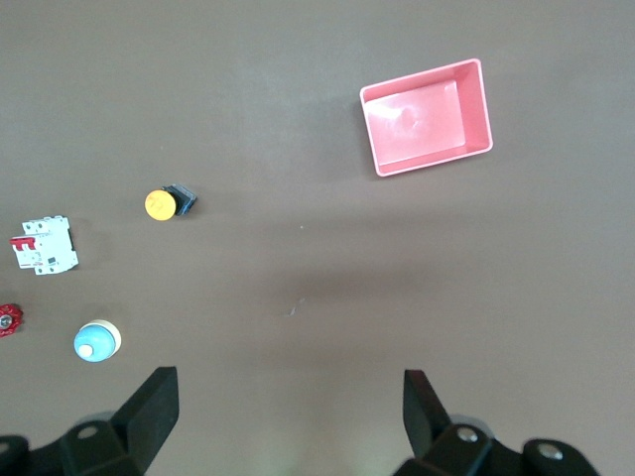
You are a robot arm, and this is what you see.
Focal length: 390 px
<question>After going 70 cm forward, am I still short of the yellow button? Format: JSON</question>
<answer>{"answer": false}</answer>
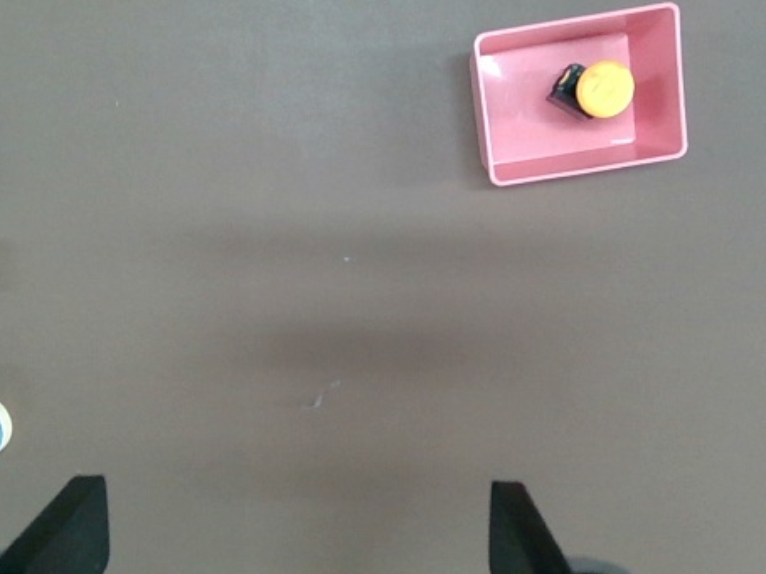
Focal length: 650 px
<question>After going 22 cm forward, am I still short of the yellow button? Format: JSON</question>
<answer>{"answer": true}</answer>
